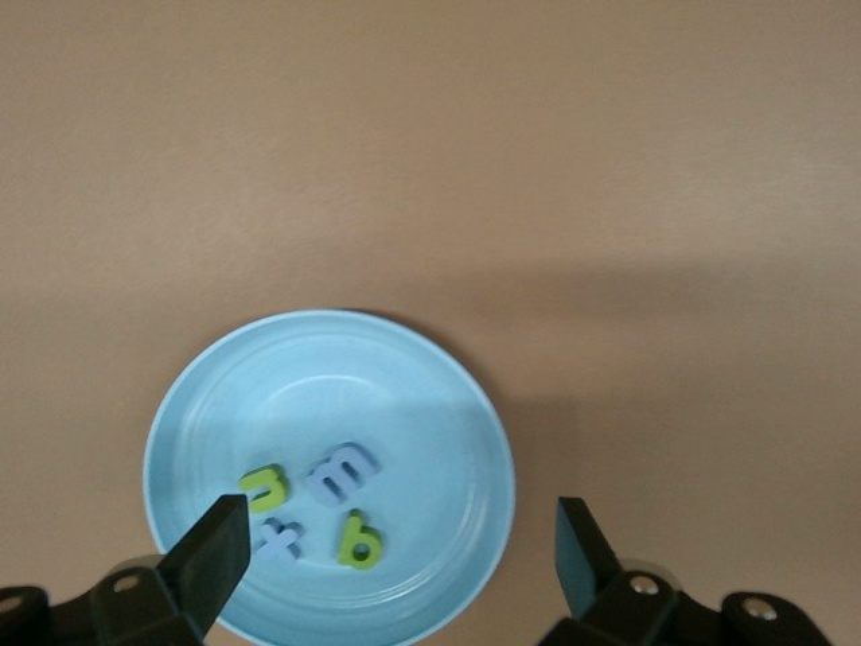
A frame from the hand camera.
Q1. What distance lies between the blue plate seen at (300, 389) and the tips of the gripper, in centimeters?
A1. roughly 14.7 centimeters

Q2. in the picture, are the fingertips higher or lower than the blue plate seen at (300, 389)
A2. lower

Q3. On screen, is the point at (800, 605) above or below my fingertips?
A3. below

